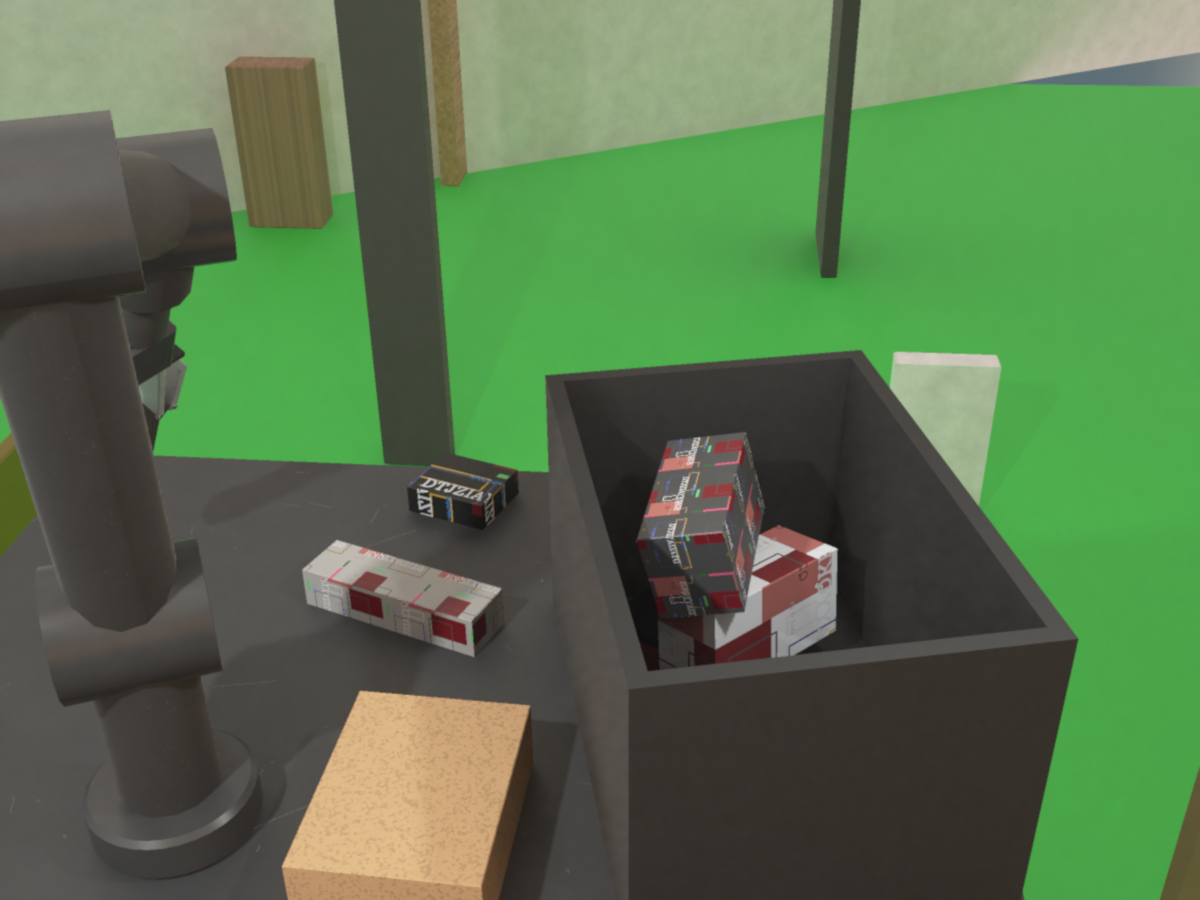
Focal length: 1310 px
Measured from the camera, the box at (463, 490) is one hundred twenty-five centimetres away.
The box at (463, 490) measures nine centimetres across.
